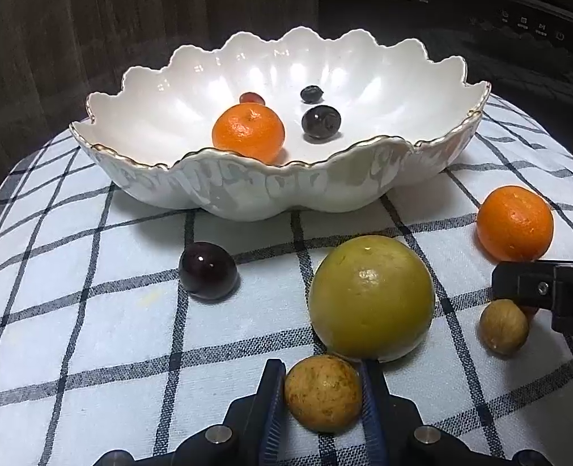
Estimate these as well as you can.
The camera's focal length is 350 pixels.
How far away from the viewer does the spot at [89, 376] sit in millimeters? Leave out the unit.
=> 130
How far away from the viewer does the spot at [446, 93] sit in millimeters? Leave out the unit.
=> 228
How far away from the viewer does the spot at [540, 223] sit in millimeters? Leave out the unit.
=> 141
How far away from the viewer does the spot at [96, 173] sit in millimeters? Leave out the unit.
=> 265
How far away from the viewer does the spot at [391, 155] sit in millimeters? Leave out the unit.
=> 132
How far away from the viewer does the spot at [267, 321] sit in millimeters? Leave out the unit.
=> 148
Measure the straight-line distance from the spot at [96, 173] to the spot at [89, 376]. (Unit: millimeters) Leave out the unit.
=> 191
